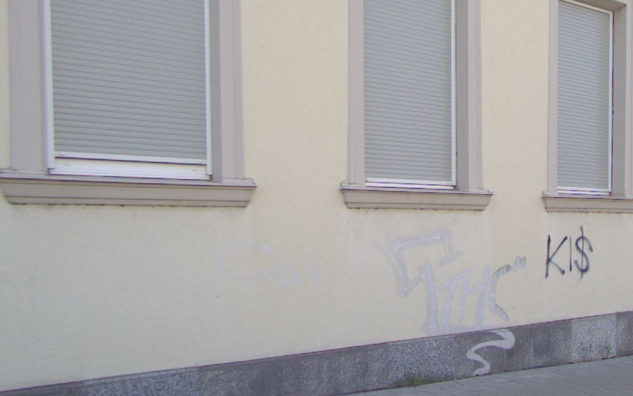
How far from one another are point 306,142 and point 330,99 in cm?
41

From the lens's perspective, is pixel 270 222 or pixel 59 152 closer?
pixel 59 152

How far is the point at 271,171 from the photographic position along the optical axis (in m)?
4.47

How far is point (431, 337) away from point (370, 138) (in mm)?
1848

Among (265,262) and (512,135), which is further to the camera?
(512,135)

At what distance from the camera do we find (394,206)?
4912mm

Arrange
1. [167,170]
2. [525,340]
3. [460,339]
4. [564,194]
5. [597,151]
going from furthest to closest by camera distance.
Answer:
[597,151], [564,194], [525,340], [460,339], [167,170]

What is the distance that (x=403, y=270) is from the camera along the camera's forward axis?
16.3 ft

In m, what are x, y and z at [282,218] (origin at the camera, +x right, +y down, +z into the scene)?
(-0.27, 0.15, 4.50)

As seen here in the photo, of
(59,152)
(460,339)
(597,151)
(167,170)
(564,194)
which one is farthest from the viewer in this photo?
(597,151)

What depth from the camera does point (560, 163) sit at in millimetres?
6172

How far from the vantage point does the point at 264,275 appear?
439cm

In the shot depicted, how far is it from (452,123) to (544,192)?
1.27m

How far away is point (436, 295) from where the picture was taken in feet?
16.7

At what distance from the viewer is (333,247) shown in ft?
15.4

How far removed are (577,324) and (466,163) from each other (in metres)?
2.27

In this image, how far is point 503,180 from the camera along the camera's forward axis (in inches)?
217

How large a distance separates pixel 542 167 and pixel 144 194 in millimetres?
3966

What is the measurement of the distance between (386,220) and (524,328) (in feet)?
6.54

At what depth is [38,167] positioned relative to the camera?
400 cm

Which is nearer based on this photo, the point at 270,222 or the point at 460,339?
the point at 270,222

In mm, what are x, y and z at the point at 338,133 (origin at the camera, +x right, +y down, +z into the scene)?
(186, -512, 4724)

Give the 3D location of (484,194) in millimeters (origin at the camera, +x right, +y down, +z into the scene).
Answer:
(1624, -36, 5319)
